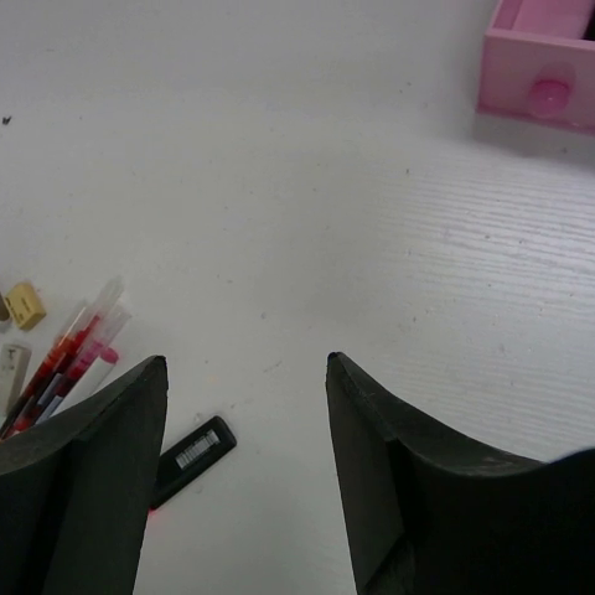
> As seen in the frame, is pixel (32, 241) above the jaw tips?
yes
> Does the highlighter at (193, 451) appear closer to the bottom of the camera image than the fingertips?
yes
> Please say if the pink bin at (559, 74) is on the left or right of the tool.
right
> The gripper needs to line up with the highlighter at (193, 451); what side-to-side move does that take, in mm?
40 mm left
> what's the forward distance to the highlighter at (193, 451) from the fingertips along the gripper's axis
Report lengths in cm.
about 4.8 cm
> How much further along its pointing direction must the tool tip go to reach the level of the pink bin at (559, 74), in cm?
about 15.4 cm
